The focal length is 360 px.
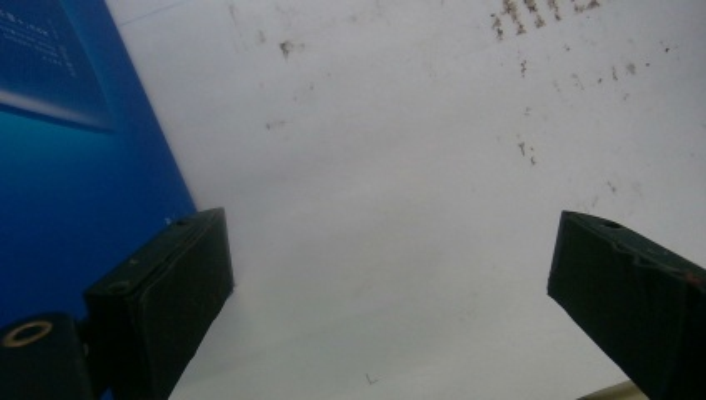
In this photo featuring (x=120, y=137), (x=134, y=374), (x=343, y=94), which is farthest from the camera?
(x=343, y=94)

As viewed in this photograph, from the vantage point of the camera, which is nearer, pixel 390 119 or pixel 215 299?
pixel 215 299

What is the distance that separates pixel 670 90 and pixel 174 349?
0.902 feet

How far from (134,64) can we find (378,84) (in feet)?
0.439

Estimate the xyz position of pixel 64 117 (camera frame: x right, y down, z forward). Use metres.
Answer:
(-0.099, -0.029, 0.123)

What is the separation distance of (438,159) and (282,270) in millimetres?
112

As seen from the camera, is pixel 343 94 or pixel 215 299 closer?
pixel 215 299

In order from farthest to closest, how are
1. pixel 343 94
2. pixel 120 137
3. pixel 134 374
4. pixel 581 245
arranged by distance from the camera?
pixel 343 94, pixel 120 137, pixel 581 245, pixel 134 374

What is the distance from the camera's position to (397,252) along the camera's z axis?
213 mm

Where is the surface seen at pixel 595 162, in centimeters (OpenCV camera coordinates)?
(14.3, -2.2, 21.2)

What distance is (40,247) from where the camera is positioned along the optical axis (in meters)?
0.100

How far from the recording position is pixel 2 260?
0.089 metres

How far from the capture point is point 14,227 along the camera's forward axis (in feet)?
0.309

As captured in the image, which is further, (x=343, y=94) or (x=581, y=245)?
(x=343, y=94)

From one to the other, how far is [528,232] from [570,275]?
13.7 cm

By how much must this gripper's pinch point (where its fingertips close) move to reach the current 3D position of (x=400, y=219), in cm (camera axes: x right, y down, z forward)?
(1.8, 0.3, 9.8)

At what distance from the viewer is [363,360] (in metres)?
0.221

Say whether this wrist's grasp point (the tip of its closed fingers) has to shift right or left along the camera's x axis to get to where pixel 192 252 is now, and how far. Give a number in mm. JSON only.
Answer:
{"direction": "left", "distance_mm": 45}

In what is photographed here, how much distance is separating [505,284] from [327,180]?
124 millimetres

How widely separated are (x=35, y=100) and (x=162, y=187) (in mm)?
67

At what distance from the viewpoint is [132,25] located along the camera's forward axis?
0.193 m

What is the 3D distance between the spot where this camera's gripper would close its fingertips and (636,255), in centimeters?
6.3

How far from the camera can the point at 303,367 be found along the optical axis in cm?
22.0

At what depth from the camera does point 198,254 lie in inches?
3.22

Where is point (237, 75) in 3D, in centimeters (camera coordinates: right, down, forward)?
(-6.4, -6.9, 19.8)

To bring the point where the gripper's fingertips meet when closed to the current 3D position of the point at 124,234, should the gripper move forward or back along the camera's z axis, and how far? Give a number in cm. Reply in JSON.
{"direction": "forward", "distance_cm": 2.2}

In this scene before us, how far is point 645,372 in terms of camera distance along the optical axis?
0.068m
